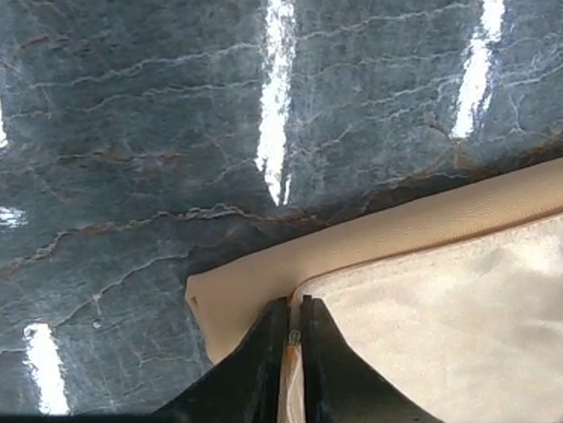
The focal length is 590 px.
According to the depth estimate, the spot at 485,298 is 18.6 cm from the camera.
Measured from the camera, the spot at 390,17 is 13.3 cm away.
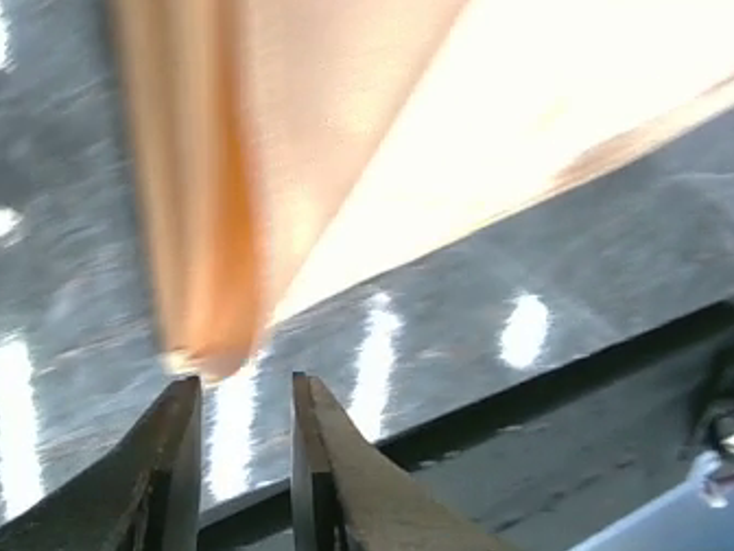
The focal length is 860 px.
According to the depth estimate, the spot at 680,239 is 34.5 cm from the camera.
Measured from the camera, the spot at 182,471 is 11.0 cm away.
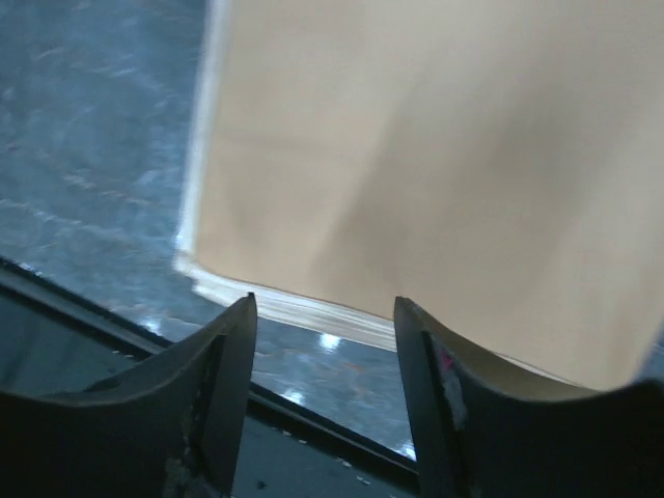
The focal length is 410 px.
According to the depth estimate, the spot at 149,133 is 20.2 cm from the camera.
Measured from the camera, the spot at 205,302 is 22.9 cm away.
